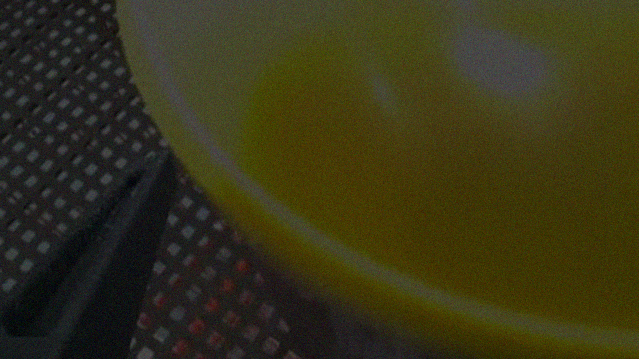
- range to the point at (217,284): 0.260 metres
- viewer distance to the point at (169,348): 0.245 metres
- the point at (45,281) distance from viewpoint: 0.090 metres
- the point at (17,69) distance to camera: 0.334 metres
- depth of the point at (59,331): 0.080 metres
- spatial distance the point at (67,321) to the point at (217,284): 0.181 metres
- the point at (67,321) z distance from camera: 0.082 metres
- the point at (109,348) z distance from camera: 0.094 metres
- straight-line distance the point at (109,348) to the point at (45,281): 0.015 metres
